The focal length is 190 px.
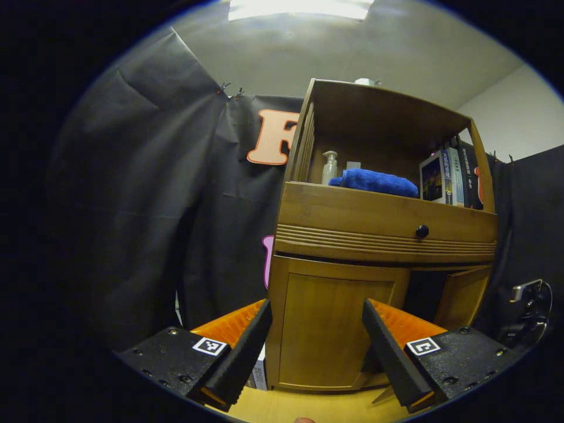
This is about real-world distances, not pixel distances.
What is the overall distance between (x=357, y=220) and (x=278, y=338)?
1.131 feet

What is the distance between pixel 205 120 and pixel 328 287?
2.629ft

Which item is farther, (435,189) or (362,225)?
(435,189)

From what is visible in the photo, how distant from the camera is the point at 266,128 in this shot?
0.805 m

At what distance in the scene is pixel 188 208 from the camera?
59.6cm

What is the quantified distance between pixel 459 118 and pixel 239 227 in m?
0.970

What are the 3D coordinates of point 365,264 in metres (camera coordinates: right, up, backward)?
(0.153, -0.115, -0.313)

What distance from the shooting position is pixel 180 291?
558 millimetres

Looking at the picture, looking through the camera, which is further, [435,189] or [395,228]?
[435,189]

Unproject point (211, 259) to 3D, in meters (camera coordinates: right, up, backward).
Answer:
(-0.290, -0.211, -0.695)

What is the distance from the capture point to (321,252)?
1.069 feet

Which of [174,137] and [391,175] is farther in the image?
[174,137]

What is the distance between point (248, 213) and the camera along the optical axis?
0.777m

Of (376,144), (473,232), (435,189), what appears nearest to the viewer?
(473,232)

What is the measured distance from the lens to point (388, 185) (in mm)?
350

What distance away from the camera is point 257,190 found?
79.5 centimetres

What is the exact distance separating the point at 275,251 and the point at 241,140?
0.666 m

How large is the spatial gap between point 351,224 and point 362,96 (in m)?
0.487

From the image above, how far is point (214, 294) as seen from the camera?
679 millimetres

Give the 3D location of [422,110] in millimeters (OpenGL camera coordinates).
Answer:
(440, 395, -403)

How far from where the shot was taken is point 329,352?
313 mm

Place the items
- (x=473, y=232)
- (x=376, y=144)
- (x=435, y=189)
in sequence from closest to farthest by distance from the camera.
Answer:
(x=473, y=232) < (x=435, y=189) < (x=376, y=144)

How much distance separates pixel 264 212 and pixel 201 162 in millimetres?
356
